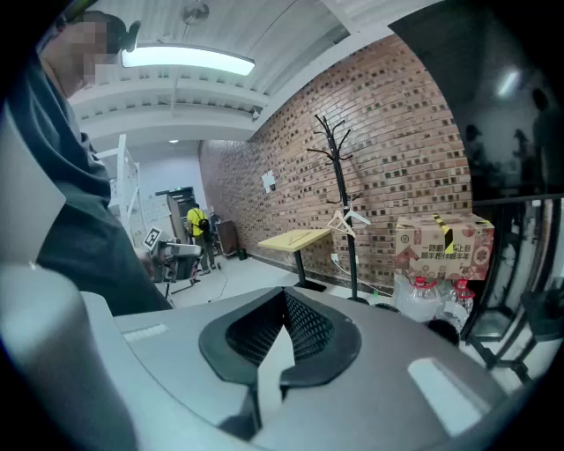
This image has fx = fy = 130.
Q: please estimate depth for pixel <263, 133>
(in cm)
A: 189.4 centimeters
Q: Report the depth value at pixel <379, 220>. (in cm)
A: 103.6 centimeters
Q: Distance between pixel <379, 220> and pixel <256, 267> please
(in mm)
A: 2408 millimeters
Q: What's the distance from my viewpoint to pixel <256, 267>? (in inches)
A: 106.8 inches
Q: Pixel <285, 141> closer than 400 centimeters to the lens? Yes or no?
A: yes
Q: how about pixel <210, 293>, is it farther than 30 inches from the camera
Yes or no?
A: yes
